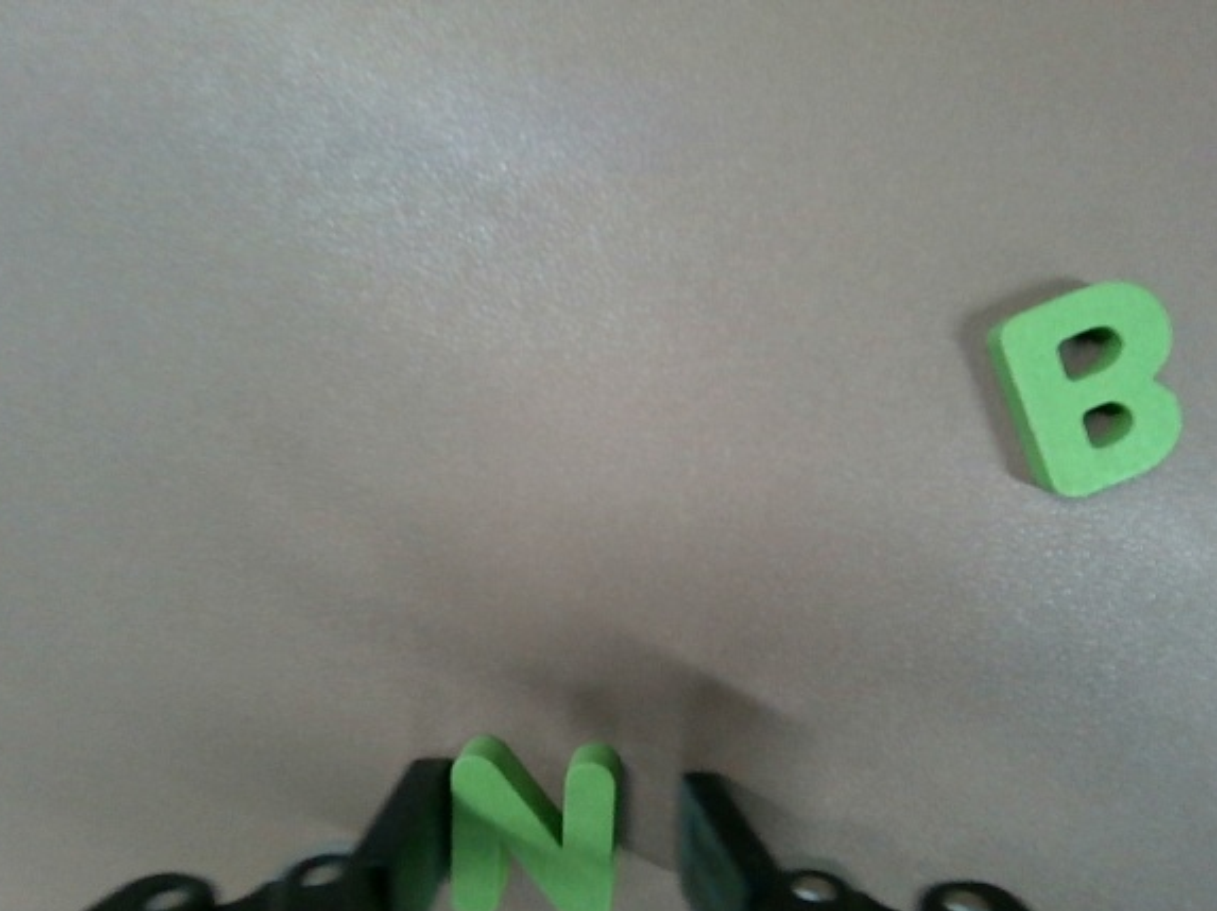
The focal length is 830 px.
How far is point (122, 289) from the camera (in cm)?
14.3
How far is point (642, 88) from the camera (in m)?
0.133
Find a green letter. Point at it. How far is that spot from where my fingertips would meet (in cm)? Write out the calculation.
Where the fingertips would meet: pixel (568, 829), depth ≈ 16.4 cm
Green letter: pixel (1050, 402), depth ≈ 12.9 cm
Ahead = object depth − fingertip depth = 12.9 − 16.4 = -3.5 cm
Right of the fingertips ≈ 7.8 cm
Down from the fingertips ≈ -8.1 cm
Total distance = √(ahead² + right² + down²) = √((-3.5)² + 7.8² + (-8.1)²) = 11.8 cm
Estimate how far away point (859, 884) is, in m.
0.150
